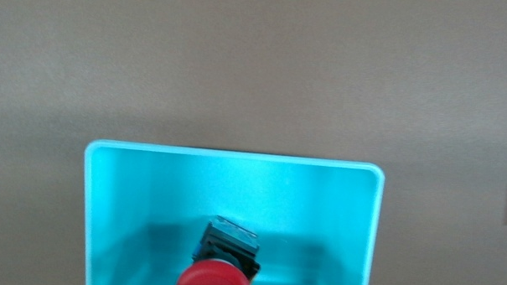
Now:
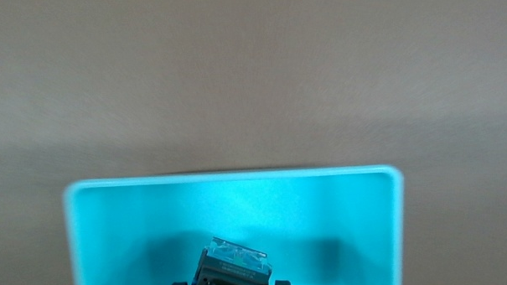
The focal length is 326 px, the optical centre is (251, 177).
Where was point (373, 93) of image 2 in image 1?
[378, 97]
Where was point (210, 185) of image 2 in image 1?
[214, 163]
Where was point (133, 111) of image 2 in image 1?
[152, 85]
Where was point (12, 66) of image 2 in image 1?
[47, 28]
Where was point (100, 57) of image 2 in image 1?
[128, 30]
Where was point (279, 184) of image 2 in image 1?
[278, 171]
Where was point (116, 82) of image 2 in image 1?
[140, 55]
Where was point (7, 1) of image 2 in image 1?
out of view
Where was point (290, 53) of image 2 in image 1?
[305, 49]
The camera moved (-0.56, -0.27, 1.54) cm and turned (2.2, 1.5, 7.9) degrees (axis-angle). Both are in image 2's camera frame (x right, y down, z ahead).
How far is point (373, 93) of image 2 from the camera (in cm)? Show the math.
In image 1: (378, 97)
Lens distortion: small
Corrected for the turn = (378, 97) rotated by (-2.2, -1.5, -7.9) degrees = (356, 95)
Parallax in x = 356 - 373 = -17 px
Pixels from centre = 356 - 251 = 105 px
Depth = (focal length * move right - pixels from centre * move ahead) / parallax = (326 * (-0.56) - 105 * 1.54) / (-17) = (-182.56 - 161.7) / (-17) = -344.26 / (-17) = 20.3 cm
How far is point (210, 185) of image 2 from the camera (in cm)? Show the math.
In image 1: (214, 163)
Lens distortion: small
Corrected for the turn = (214, 163) rotated by (-2.2, -1.5, -7.9) degrees = (205, 181)
Parallax in x = 205 - 210 = -5 px, too small to triangulate
Estimated depth ≈ 20.8 cm
